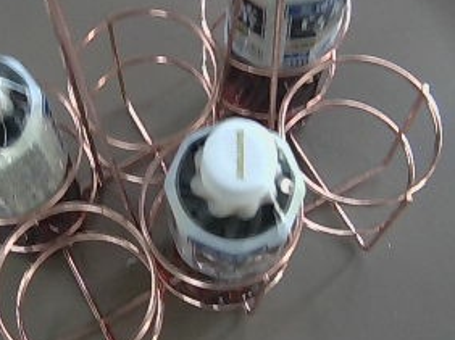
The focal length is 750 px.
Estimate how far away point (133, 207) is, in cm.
50.8
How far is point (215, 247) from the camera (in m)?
0.34
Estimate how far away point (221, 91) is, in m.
0.51
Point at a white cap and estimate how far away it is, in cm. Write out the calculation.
Position in the image: (239, 165)
Edges: (228, 215), (246, 120)
Size in pixels = √((246 − 228)² + (215 − 120)²) = 97 px
Actual size ≈ 4.3 cm
Distance = focal length × actual size / size in pixels = 750 × 4.3 / 97 = 33.2 cm
